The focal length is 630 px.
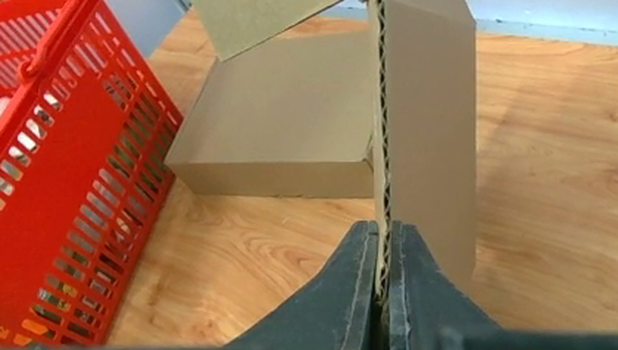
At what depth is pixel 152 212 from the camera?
2.513 ft

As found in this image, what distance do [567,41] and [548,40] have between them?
0.021m

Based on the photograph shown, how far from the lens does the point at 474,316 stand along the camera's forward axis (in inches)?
3.39

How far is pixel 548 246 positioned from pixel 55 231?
0.461m

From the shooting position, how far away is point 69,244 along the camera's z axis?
0.654 m

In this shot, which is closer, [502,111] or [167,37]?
[502,111]

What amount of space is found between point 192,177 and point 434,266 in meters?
0.656

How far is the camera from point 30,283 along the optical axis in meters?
0.610

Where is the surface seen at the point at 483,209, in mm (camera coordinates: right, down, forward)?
(163, 32, 575)

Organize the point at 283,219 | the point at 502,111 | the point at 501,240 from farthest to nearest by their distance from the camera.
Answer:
1. the point at 283,219
2. the point at 502,111
3. the point at 501,240

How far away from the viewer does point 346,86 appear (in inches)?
26.30

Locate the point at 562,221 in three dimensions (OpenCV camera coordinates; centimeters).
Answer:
(22.3, 4.1, 53.2)

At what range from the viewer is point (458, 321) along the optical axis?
0.085 meters

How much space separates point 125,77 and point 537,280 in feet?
1.588

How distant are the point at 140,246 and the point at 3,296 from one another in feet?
0.600

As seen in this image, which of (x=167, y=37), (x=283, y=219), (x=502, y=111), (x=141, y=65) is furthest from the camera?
(x=167, y=37)

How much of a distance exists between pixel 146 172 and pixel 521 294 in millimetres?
447

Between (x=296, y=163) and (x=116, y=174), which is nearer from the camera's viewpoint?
(x=296, y=163)

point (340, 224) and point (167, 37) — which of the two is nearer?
point (340, 224)

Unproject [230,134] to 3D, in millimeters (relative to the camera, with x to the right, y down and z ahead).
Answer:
(-84, -45, 710)

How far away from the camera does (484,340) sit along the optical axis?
0.034m

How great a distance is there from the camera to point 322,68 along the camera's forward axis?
27.73 inches

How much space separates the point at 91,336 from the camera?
26.75 inches
